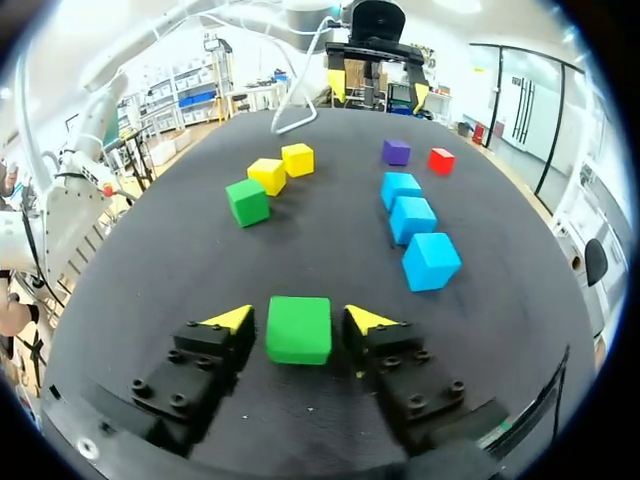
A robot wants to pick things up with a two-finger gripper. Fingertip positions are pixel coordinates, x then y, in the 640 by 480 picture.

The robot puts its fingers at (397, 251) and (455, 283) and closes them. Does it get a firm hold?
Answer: Yes

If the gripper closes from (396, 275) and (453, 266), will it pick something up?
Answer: Yes

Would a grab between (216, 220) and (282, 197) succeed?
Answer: Yes

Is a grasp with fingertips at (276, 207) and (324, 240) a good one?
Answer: No

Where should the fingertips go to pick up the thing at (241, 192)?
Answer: [[223, 219], [273, 198]]

